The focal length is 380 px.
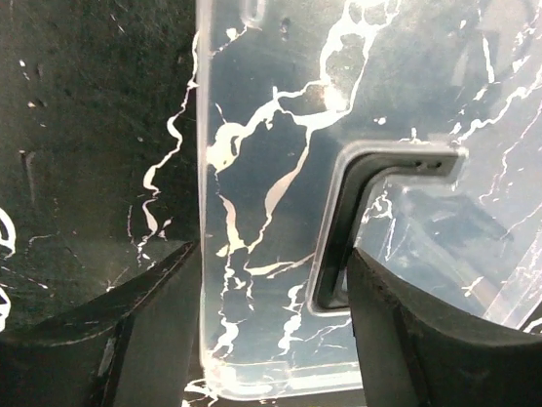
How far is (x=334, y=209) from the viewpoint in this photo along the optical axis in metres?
0.160

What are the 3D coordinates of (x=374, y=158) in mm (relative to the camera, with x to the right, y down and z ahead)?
(40, -17, 148)

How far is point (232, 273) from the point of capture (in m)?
0.173

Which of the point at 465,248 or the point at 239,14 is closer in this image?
the point at 239,14

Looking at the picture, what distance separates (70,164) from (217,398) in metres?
0.176

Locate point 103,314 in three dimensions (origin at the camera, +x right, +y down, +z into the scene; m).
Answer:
(-0.035, 0.023, 0.081)

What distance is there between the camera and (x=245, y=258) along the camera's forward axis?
16.9 cm

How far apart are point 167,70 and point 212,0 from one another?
24 millimetres

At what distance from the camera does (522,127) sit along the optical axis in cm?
15.0

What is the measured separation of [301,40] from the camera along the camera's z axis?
11.8cm

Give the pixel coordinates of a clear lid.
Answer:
[267, 95]

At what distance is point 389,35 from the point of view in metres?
0.121

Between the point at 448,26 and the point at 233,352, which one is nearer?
the point at 448,26

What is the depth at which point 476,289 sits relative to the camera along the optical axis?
21.0cm

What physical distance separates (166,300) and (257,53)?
0.078 m

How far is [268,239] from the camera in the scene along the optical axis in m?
0.165

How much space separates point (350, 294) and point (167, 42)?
10.3cm

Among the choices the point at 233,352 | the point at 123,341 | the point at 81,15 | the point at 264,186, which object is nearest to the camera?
the point at 123,341

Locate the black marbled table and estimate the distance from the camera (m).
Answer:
(72,115), 0.121 m
